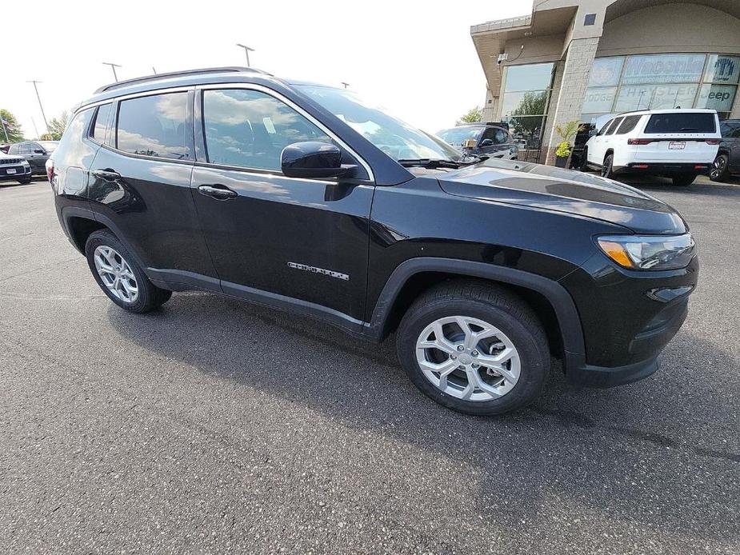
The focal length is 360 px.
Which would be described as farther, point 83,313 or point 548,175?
point 83,313

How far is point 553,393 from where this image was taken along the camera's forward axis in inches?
85.0

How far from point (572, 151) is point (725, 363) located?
486 inches

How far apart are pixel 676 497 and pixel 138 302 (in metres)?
3.67

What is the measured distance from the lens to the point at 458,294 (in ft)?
6.02

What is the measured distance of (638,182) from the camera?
10.0 m

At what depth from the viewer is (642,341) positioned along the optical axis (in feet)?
5.33

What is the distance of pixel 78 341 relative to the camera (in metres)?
2.77

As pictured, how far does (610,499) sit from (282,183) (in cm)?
218

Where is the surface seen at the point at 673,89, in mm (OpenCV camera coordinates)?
(12038, -7480, 14445)

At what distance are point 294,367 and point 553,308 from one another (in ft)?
5.32

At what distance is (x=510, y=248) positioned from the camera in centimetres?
160

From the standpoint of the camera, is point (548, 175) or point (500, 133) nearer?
point (548, 175)

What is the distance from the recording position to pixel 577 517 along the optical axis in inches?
58.6

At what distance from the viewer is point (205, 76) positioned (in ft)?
7.73

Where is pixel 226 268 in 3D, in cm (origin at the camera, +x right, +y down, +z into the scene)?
(-97, -6, 246)

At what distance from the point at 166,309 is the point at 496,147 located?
752 cm

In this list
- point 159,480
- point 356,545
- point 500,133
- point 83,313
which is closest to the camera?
point 356,545

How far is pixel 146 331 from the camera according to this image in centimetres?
290

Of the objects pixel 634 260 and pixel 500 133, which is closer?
pixel 634 260

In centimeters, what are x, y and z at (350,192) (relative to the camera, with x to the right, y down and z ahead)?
(-10, -44, 188)

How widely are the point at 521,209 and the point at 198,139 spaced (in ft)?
6.62

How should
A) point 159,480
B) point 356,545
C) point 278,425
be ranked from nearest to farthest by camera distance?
point 356,545, point 159,480, point 278,425
